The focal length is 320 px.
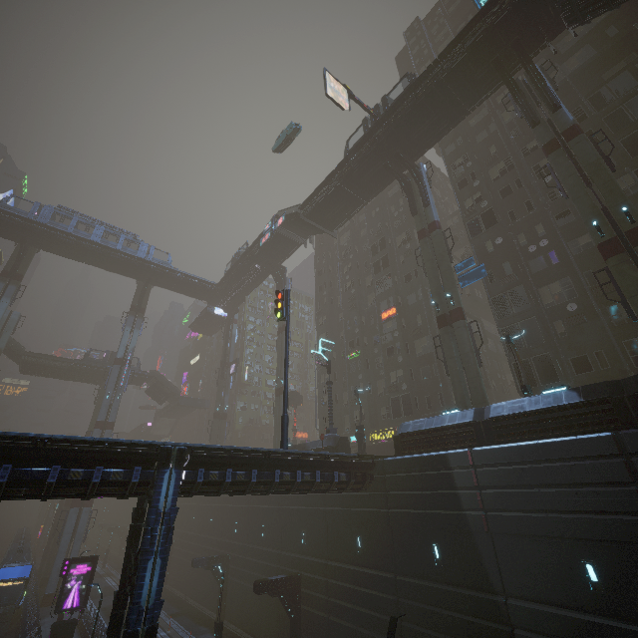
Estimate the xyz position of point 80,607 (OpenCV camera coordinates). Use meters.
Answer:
(-17.80, 21.51, 23.78)

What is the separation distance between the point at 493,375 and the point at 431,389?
12.0 m

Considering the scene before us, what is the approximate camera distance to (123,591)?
13.2 meters

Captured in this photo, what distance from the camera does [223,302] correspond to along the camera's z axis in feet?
189

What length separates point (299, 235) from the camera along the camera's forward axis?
45250mm

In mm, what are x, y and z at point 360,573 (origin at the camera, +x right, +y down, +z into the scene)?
(2523, 15532, 19453)

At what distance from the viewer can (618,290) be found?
17156 millimetres

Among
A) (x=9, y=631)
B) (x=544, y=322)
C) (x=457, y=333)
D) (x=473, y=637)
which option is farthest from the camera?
(x=9, y=631)

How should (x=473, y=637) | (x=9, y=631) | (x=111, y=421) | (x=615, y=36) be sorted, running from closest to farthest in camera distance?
(x=473, y=637) → (x=615, y=36) → (x=9, y=631) → (x=111, y=421)

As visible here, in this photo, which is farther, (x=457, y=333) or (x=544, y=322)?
(x=544, y=322)

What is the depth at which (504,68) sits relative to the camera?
77.6 feet

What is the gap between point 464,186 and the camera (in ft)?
111

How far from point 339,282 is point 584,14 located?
107 ft

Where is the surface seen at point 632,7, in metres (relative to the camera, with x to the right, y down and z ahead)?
(26.44, -26.28, 26.91)

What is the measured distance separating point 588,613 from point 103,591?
5076 centimetres

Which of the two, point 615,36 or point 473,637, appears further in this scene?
point 615,36

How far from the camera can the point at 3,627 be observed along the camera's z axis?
1106 inches

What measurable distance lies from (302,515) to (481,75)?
121ft

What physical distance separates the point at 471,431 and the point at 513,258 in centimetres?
1724

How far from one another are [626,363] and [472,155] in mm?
24680

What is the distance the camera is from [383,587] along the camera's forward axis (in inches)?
711

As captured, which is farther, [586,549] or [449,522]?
[449,522]

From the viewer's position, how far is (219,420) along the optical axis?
5328 cm
